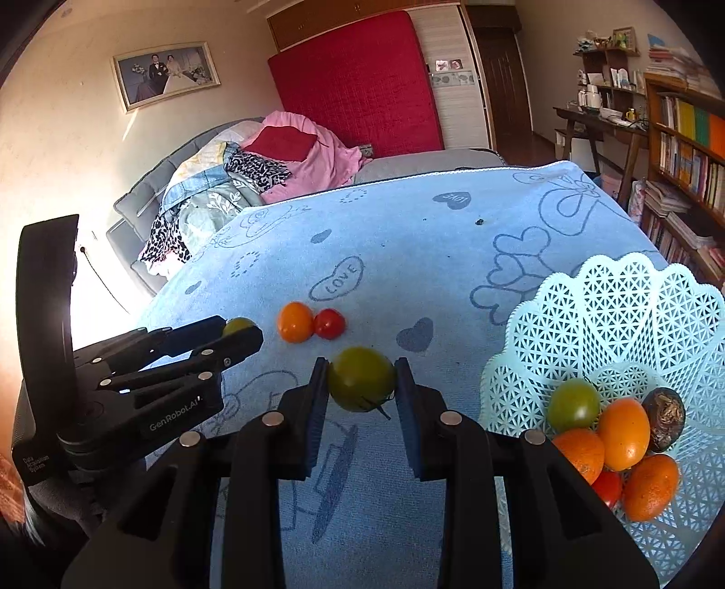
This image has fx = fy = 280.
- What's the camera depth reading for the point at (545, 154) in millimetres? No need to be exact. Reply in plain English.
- 2664 mm, roughly.
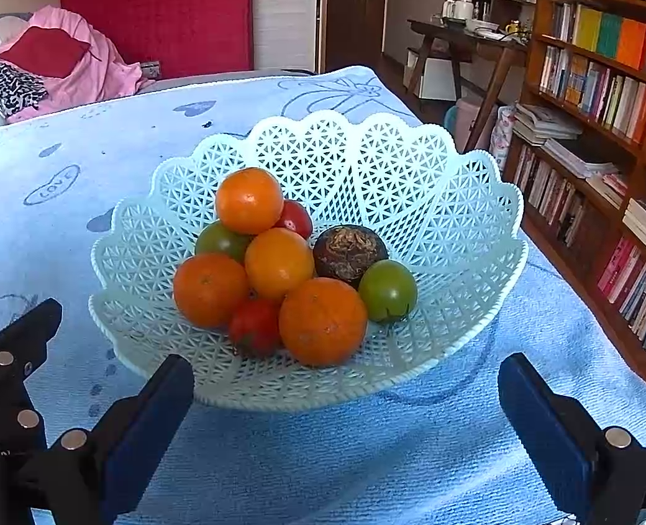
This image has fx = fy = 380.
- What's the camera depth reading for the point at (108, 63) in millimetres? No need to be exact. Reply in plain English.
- 1683 mm, roughly.
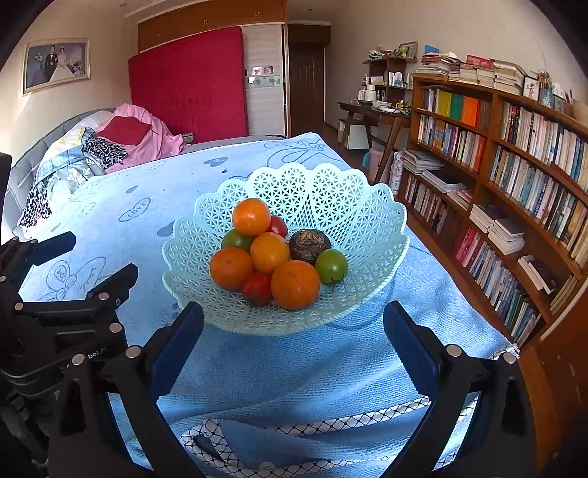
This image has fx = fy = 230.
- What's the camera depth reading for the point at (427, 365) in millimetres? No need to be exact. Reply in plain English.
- 62 mm, roughly.
